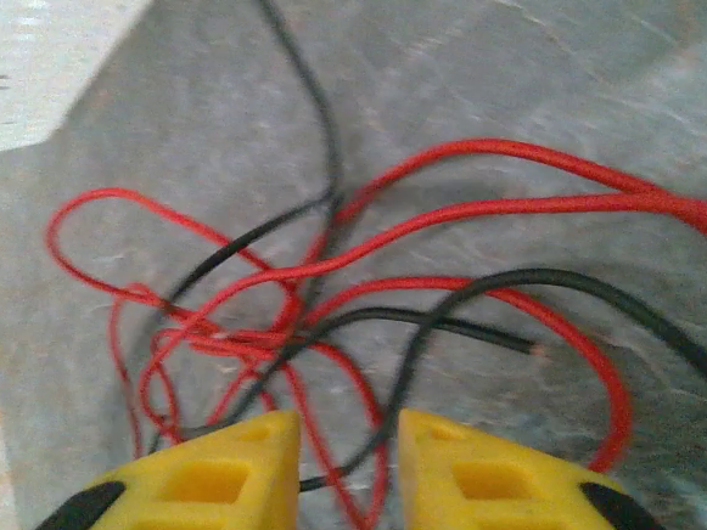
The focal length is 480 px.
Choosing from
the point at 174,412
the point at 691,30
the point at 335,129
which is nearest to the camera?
the point at 691,30

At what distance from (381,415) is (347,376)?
0.016m

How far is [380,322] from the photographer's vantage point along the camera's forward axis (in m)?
0.137

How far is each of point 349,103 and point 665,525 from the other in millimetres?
123

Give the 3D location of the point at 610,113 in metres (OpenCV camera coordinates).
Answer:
(0.050, -0.030, 0.092)

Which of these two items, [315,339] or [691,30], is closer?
[691,30]

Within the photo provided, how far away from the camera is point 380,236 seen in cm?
12.3

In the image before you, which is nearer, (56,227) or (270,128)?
(270,128)

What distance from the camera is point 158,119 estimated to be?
20.7 cm

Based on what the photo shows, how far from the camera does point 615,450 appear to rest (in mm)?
98

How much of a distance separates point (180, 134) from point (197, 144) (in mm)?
14

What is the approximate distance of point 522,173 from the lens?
105 mm

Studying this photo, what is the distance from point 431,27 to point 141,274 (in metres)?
0.183

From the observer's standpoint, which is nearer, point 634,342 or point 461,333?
point 634,342

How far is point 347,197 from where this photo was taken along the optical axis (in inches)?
5.51

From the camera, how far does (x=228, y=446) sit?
74 mm

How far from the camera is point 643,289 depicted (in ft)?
0.303

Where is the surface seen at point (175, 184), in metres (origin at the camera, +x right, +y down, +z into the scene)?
(-0.077, -0.035, 0.203)

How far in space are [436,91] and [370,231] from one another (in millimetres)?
42

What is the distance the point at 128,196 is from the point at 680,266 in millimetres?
222

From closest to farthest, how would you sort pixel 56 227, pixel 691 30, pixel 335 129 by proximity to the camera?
pixel 691 30
pixel 335 129
pixel 56 227

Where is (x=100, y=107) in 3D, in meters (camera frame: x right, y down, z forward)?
(-0.133, -0.083, 0.245)

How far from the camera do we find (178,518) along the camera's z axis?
5.8cm
